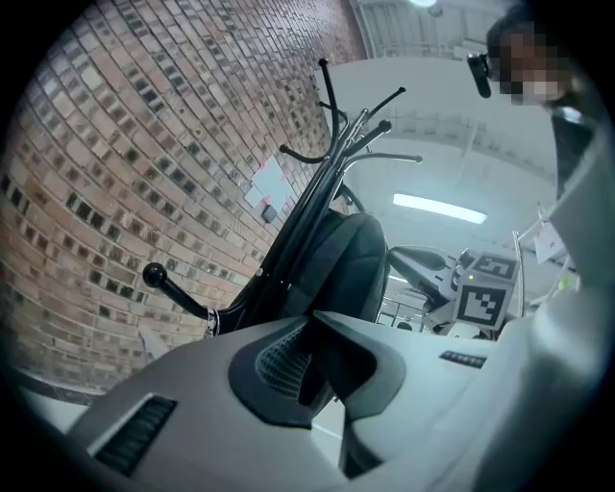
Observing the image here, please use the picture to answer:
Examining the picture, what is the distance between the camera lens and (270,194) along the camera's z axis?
2.687ft

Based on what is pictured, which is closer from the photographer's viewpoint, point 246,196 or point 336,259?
point 336,259

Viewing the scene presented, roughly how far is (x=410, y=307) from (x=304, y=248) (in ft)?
15.004

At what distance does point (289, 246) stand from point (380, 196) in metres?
2.440

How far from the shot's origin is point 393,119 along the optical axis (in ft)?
3.768

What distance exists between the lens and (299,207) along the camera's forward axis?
8.90 inches

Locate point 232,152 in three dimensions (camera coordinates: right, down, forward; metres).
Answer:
(-0.349, -0.423, 0.550)

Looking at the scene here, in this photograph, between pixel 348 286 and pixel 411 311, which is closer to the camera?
pixel 348 286

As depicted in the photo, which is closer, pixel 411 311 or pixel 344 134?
pixel 344 134

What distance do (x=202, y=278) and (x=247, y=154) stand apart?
0.639 m

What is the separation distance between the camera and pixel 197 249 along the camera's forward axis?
0.545 meters

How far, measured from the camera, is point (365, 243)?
22.1cm

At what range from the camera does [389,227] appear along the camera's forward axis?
2666 millimetres

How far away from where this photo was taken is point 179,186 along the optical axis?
420 mm

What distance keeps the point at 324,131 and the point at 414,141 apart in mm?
1027

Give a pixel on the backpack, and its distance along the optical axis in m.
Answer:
(348,268), 0.213 m

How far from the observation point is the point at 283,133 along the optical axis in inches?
29.81

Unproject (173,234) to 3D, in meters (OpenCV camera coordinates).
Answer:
(-0.531, -0.039, 0.448)
